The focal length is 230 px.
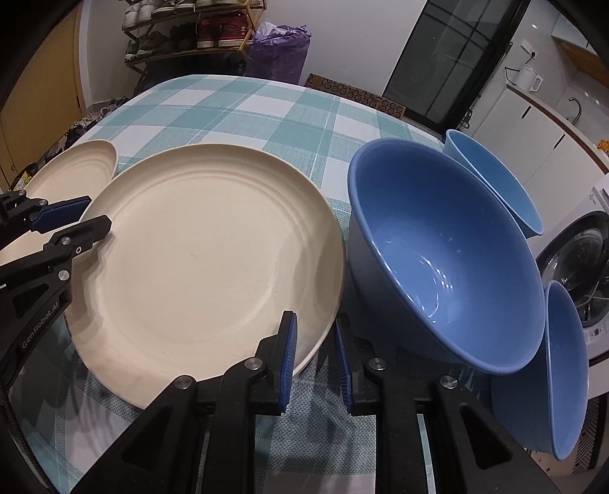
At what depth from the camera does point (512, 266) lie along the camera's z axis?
141mm

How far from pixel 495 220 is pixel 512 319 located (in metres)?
0.089

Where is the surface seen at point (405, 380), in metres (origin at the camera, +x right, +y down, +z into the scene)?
(0.029, 0.038, 0.065)

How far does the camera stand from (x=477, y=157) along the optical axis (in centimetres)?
24.9

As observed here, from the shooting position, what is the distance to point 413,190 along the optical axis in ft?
0.563

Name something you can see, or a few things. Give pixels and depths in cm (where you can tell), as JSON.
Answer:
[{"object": "table", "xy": [247, 110], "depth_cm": 27.7}, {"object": "large plate", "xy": [206, 258], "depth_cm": 14.5}, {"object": "washing machine", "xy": [582, 266]}, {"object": "big blue bowl", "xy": [442, 250], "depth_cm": 18.4}]

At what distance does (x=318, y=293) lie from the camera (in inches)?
5.37

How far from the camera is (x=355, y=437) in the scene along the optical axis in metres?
0.117

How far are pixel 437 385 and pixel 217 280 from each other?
133 mm

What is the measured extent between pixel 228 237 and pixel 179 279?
45 mm

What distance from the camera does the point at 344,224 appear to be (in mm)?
201

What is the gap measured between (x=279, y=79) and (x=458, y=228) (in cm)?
88.7

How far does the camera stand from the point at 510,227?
14.7 centimetres

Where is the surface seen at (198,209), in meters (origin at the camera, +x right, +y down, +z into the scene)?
(-0.089, -0.040, 0.159)

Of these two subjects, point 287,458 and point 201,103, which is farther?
point 201,103

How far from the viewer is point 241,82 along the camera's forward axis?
341mm

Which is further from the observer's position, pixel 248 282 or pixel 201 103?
pixel 201 103

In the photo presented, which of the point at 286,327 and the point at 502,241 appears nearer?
the point at 286,327
